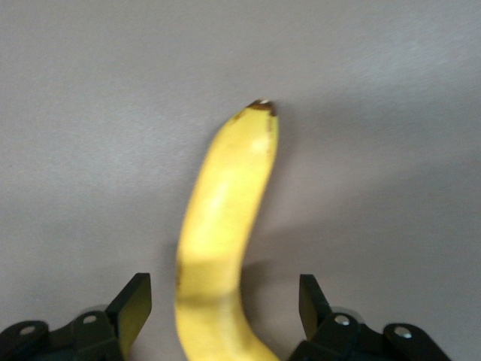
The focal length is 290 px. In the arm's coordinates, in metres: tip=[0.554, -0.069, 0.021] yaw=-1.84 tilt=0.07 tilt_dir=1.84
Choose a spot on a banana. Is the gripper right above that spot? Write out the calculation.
Banana: at (214, 331)
Going straight down, the gripper lands at: (224, 293)
Offset right in the picture ≈ -0.005 m
Offset up in the picture ≈ -0.017 m
Picture right, in the arm's axes = (cos(yaw), sin(yaw)) = (cos(-1.84), sin(-1.84)) = (-0.266, -0.964)
Picture up, in the arm's axes = (-sin(yaw), cos(yaw)) = (0.964, -0.266)
Move = offset right * picture right + offset up * picture up = -0.005 * (-0.266, -0.964) + (-0.017) * (0.964, -0.266) = (-0.015, 0.009) m
Target = tip + move = (0.554, -0.069) + (-0.015, 0.009) = (0.539, -0.060) m
Distance to move = sqrt((-0.015)^2 + 0.009^2) = 0.017 m
Lined up (within 0.02 m)? 0.017 < 0.02, so yes
